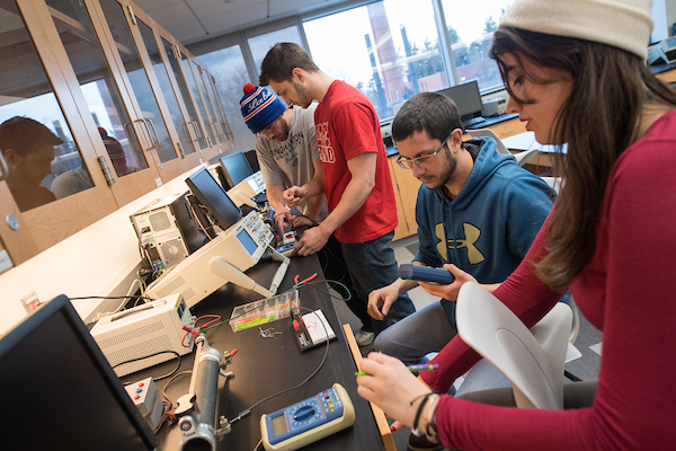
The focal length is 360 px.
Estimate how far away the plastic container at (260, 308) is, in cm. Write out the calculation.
Edges: (229, 322), (299, 301)
Actual size ≈ 26.6 cm
Size in pixels = sqrt((299 - 229)^2 + (322 - 301)^2) = 73 px
Distance = focal length * actual size / size in pixels = 360 * 26.6 / 73 = 131.2 cm
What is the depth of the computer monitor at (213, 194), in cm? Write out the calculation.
Edges: (193, 173), (234, 223)
Actual size ≈ 29.1 cm
Size in pixels = sqrt((234 - 193)^2 + (223 - 173)^2) = 65 px
Distance = focal length * actual size / size in pixels = 360 * 29.1 / 65 = 161.2 cm
